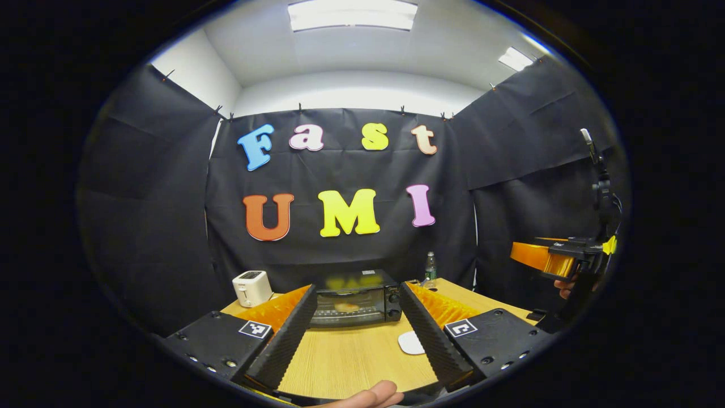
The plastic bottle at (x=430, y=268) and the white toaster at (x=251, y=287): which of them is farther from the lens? the plastic bottle
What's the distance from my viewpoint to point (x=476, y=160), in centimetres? 105.1 centimetres
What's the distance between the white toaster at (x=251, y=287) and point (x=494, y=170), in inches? 57.8 inches
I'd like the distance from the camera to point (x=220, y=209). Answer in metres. 0.823 metres
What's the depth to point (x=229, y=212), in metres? 0.843 metres
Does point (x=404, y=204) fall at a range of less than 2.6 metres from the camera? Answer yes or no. yes
